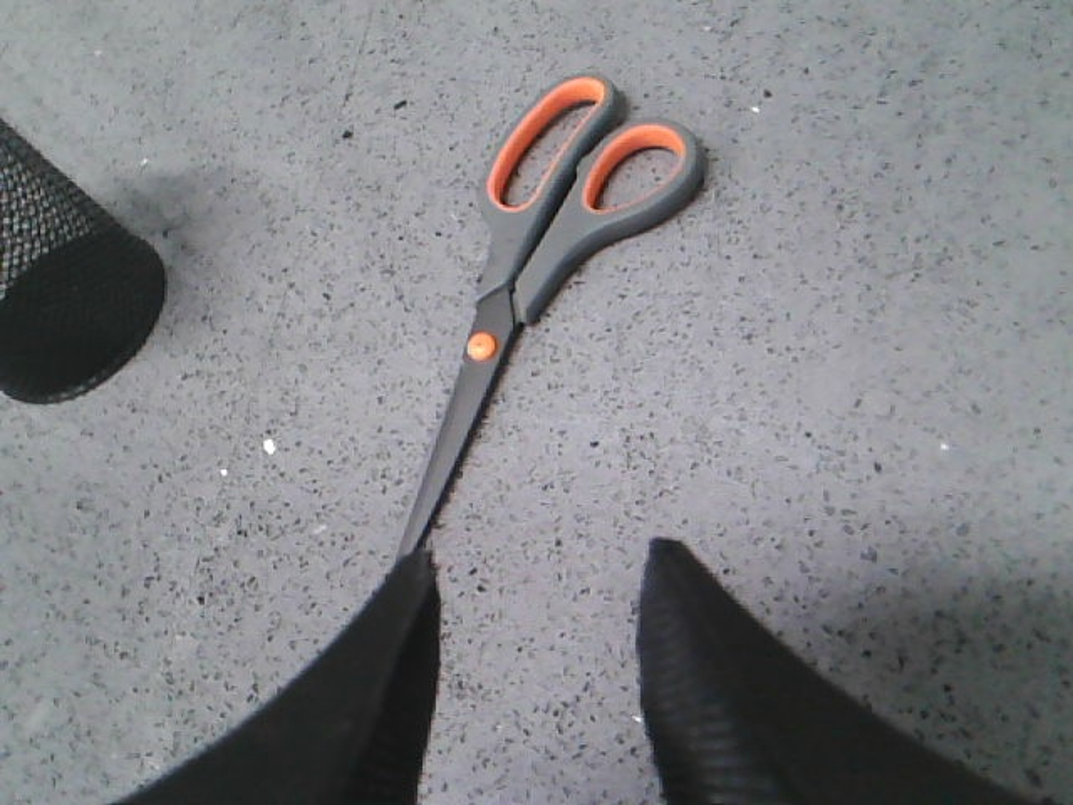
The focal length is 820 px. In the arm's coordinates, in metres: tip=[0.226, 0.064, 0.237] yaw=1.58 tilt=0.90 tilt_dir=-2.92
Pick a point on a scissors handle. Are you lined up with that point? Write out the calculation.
Scissors handle: at (582, 227)
Spot straight below the gripper: (669, 721)
Gap right in the image ~ -0.012 m
Gap up in the image ~ 0.163 m
Image right, in the arm's axes = (cos(yaw), sin(yaw)) = (cos(1.58), sin(1.58)) = (-0.009, 1.000)
Image up, in the arm's axes = (-sin(yaw), cos(yaw)) = (-1.000, -0.009)
Move = gap right * image right + gap up * image up = -0.012 * (-0.009, 1.000) + 0.163 * (-1.000, -0.009) = (-0.163, -0.013) m
Goal = tip + move = (0.226, 0.064) + (-0.163, -0.013) = (0.063, 0.051) m
Distance to move = sqrt((-0.163)**2 + (-0.013)**2) = 0.164 m
Lined up (within 0.02 m)? 0.164 >= 0.02, so no
